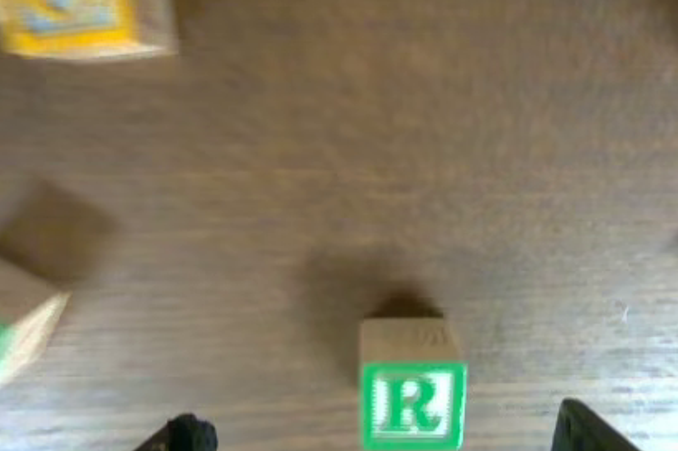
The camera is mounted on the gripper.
With the origin at the yellow cube at (86, 0) and x increasing to the right in the image, is the green-faced cube at (414, 369)'s x coordinate positive or negative?
Answer: positive
If the image were rotated 180 degrees, which side of the green-faced cube at (414, 369) would the yellow cube at (86, 0) be on, left or right?
Answer: right
